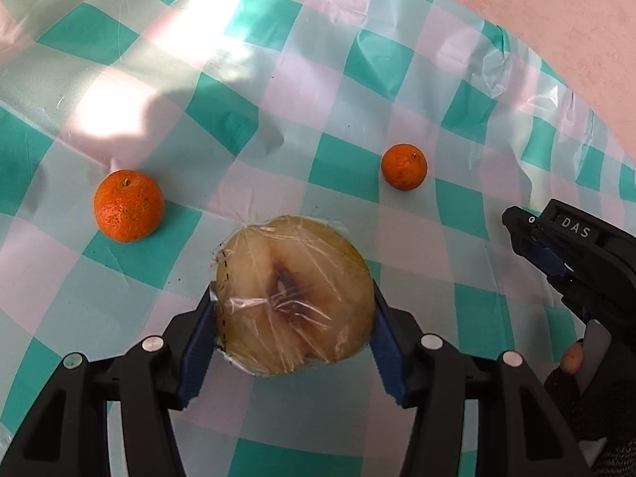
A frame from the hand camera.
The pale half fruit at 293,284 measures 6 cm across.
The pale half fruit at 293,284 appears at a camera distance of 10 cm.
The 3D distance between the small orange fruit at 128,201 and the pale half fruit at 293,284 comes to 9 cm.
